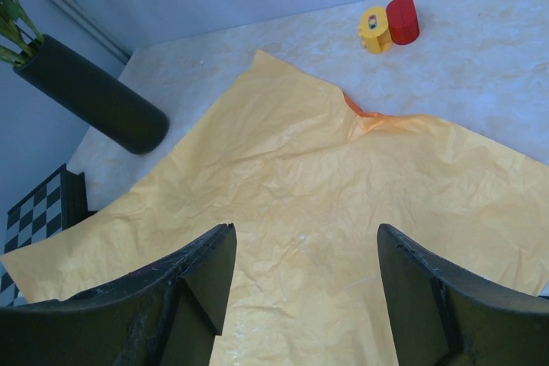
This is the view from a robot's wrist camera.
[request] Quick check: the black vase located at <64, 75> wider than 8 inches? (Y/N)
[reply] N
